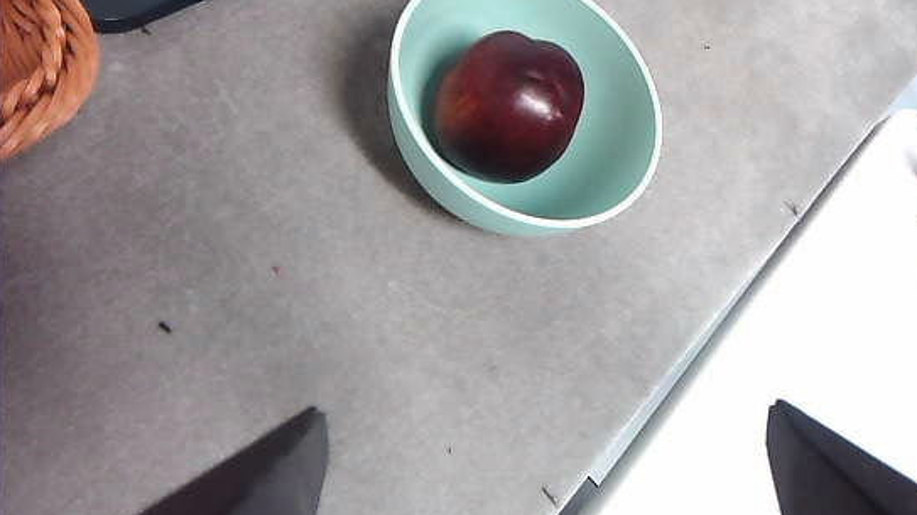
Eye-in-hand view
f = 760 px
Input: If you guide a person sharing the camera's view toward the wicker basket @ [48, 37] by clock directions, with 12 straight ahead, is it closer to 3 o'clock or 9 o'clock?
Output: 9 o'clock
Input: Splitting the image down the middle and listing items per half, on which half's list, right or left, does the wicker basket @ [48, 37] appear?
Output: left
